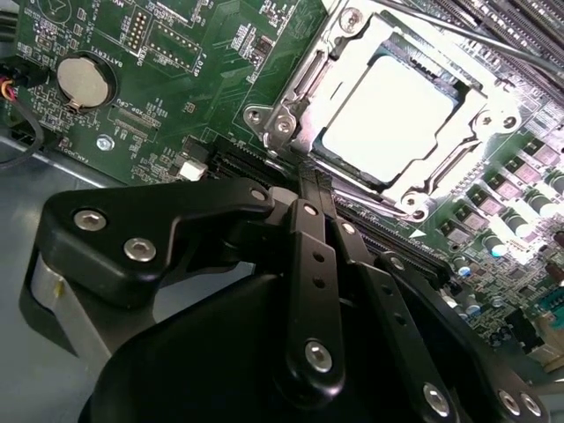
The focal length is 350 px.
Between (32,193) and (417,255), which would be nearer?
(32,193)

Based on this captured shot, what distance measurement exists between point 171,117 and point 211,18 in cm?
4.4

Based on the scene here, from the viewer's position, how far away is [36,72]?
0.137 m

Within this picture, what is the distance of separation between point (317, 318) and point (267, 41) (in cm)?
10.9

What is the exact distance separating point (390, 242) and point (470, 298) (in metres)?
0.066

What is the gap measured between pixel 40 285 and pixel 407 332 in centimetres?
8.2

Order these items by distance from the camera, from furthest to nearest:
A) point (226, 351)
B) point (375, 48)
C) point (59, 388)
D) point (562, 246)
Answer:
point (59, 388), point (562, 246), point (375, 48), point (226, 351)

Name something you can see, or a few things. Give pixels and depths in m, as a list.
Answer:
- round coin battery (84,81): 0.139 m
- cpu (392,115): 0.141 m

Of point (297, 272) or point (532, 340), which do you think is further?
point (532, 340)

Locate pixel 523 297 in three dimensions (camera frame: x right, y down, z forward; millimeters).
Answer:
(143, 52, 204)

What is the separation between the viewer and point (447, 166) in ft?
0.509

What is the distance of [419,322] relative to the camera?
0.326 feet

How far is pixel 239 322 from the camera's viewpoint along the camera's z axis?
7.3 cm

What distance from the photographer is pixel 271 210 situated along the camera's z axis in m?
0.113

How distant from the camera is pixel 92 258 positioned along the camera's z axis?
0.218 feet

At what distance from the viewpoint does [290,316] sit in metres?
0.069

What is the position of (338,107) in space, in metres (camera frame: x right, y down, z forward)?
(0.023, -0.041, 0.140)

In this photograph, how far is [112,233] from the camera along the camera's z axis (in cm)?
7.3
